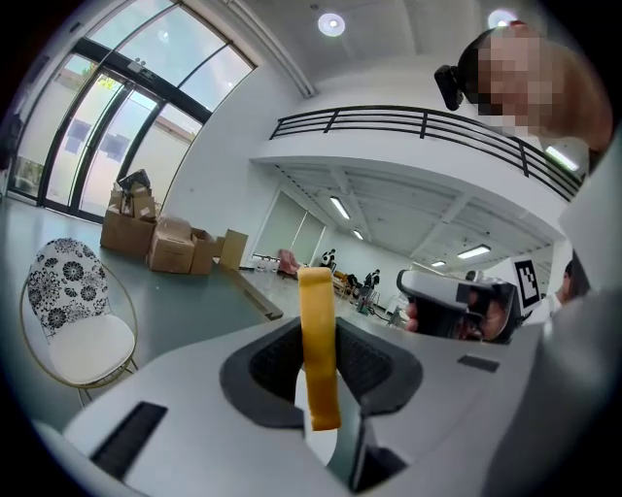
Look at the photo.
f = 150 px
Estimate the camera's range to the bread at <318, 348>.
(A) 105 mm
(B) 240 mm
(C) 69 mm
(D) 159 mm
A

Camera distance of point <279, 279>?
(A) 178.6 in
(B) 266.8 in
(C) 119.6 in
A

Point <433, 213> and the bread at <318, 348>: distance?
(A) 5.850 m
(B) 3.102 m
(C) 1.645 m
B

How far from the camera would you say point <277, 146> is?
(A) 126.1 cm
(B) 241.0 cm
B

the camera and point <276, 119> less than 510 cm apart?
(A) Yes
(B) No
A

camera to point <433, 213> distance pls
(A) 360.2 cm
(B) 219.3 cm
B

